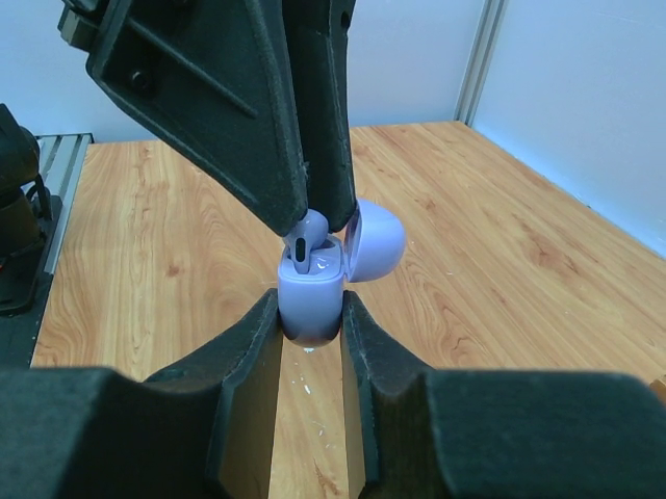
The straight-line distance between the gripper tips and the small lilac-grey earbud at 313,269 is 3.0 centimeters.
